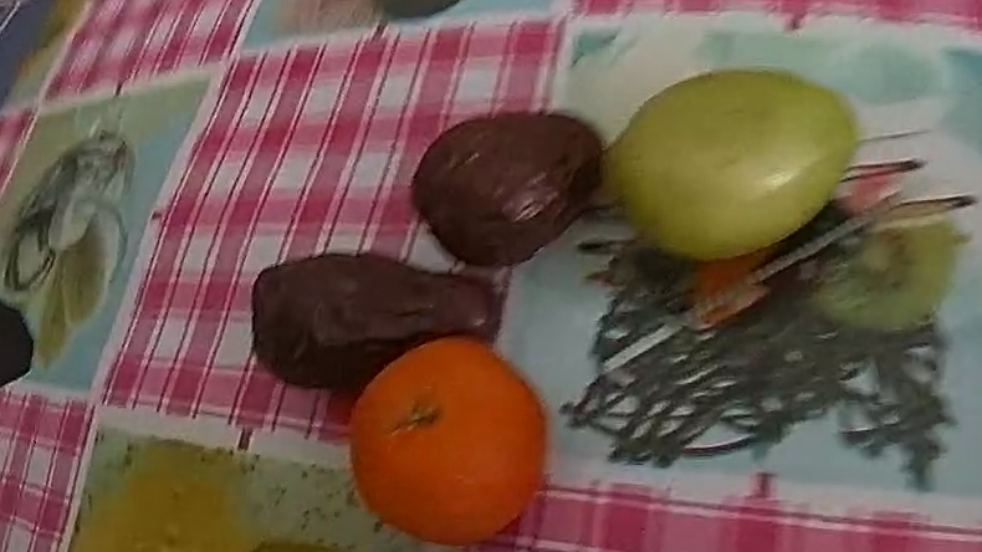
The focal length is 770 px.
If someone looked at this image through the back of the sheet, on which side of the fruit group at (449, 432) would they see the green fruit at (725, 162), right or left?
[A] left
[B] right
Answer: [A] left
Suppose a calibration error shifted a marker from the green fruit at (725, 162) to the fruit group. In which direction is the shift, right or left?
[A] right
[B] left
Answer: [B] left
With y measured downward from the top of the image, whose center has the lower y number, the green fruit at (725, 162) or the fruit group?
[A] the fruit group
[B] the green fruit
Answer: [B] the green fruit
